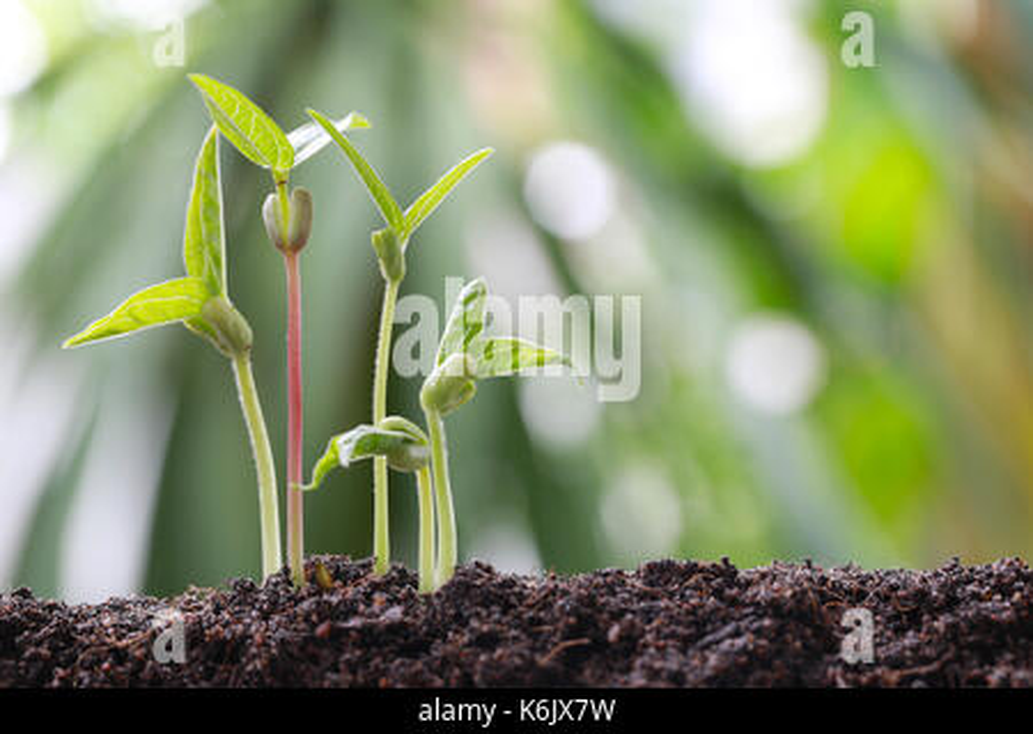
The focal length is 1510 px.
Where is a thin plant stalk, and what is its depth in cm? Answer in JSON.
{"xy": [294, 425], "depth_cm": 25.0}
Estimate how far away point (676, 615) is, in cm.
22.8
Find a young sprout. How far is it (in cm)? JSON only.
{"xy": [288, 239], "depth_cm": 24.6}
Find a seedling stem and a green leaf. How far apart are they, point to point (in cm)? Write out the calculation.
Seedling stem: pixel (260, 464), depth: about 25.4 cm
Green leaf: pixel (205, 221), depth: about 24.7 cm
Difference across the image: about 4.1 cm
Depth difference = 25.4 - 24.7 = 0.7 cm
Total distance = sqrt(difference across the image^2 + depth difference^2) = sqrt(4.1^2 + 0.7^2) = 4.2 cm
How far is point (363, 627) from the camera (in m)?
0.22
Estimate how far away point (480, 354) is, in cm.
24.2
